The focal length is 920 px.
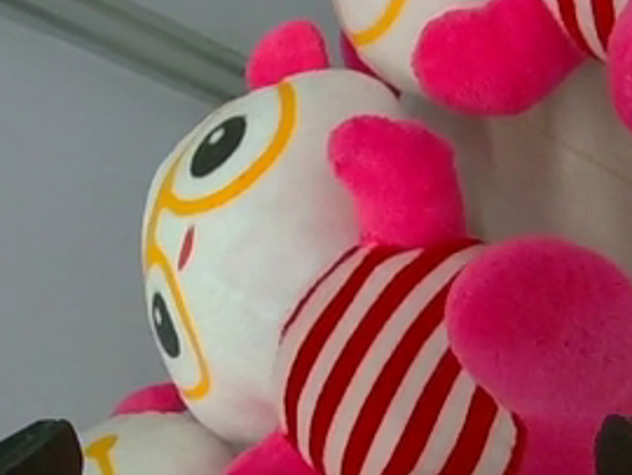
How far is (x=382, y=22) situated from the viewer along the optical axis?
27.2 cm

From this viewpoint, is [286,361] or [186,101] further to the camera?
[186,101]

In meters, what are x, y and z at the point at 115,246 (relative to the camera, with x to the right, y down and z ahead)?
(-0.123, 0.006, 0.565)

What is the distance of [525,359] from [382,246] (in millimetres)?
65

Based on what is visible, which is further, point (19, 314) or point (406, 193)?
point (19, 314)

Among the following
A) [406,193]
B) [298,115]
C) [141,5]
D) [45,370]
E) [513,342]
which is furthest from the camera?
[141,5]

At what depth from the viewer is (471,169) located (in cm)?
31.3

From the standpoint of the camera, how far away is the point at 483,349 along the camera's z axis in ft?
0.604

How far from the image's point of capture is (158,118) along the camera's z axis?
0.636m

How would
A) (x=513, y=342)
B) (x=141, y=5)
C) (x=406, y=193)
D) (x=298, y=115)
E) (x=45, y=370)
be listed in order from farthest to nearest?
(x=141, y=5) > (x=45, y=370) > (x=298, y=115) > (x=406, y=193) > (x=513, y=342)

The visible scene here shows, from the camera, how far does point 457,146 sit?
0.321 m

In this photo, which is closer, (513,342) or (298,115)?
(513,342)

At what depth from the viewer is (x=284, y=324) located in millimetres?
247

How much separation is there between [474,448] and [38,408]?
0.335m

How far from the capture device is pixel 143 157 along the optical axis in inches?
24.10

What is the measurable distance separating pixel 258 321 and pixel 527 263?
0.294 feet

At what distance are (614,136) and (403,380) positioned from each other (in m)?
0.106

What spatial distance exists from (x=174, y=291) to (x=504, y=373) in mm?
121

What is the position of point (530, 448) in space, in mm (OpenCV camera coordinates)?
(49, 48, 206)

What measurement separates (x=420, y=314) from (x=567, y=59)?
7.7 centimetres

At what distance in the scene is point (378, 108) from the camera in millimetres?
265

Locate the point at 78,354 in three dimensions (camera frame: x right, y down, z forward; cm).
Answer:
(-13.5, 6.7, 51.6)

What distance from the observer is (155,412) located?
0.317 m
